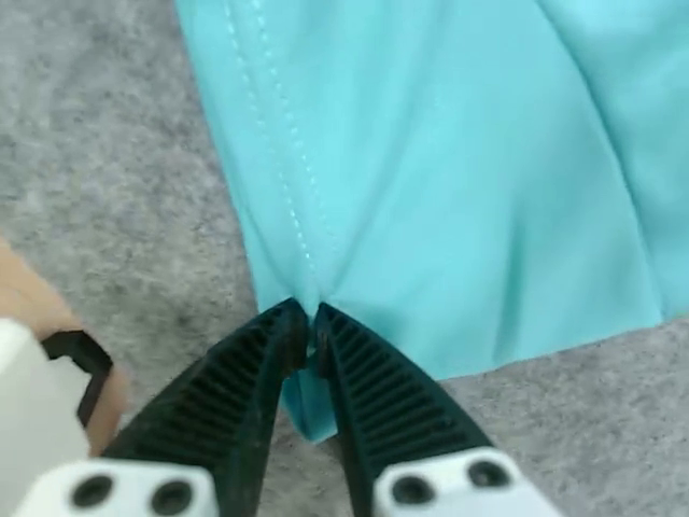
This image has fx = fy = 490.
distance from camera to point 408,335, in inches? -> roughly 5.2 inches
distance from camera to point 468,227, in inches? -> roughly 4.8 inches
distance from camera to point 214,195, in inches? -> roughly 4.6 inches
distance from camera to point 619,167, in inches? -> roughly 4.8 inches
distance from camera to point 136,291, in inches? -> roughly 4.9 inches
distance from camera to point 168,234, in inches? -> roughly 4.7 inches
